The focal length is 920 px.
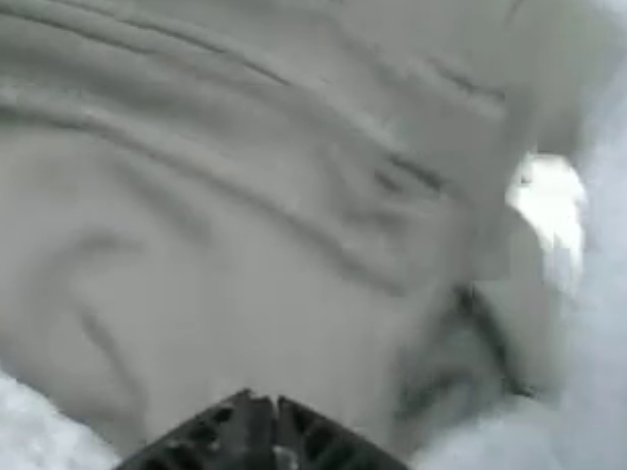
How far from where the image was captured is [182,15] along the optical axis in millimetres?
163

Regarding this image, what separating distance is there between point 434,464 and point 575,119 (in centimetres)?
8.1

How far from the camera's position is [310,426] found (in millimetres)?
124

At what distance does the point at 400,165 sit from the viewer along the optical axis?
17.2 centimetres

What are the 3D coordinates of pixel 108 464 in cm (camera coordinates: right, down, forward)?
(-4.5, 5.0, 20.0)

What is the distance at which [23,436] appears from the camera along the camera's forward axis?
0.20 m

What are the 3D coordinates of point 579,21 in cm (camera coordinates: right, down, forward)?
(4.8, -3.9, 17.1)

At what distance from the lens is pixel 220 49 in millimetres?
165

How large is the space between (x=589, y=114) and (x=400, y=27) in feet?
0.13

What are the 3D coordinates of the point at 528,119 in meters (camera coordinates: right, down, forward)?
(0.041, -0.022, 0.176)

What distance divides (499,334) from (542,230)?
0.02m

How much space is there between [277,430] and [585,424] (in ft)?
0.33

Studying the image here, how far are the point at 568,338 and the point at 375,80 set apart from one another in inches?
2.79

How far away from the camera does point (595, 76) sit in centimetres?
17.5

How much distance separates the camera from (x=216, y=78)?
0.542 feet

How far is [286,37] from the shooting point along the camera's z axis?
0.17 m

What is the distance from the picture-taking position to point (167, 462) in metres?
0.11
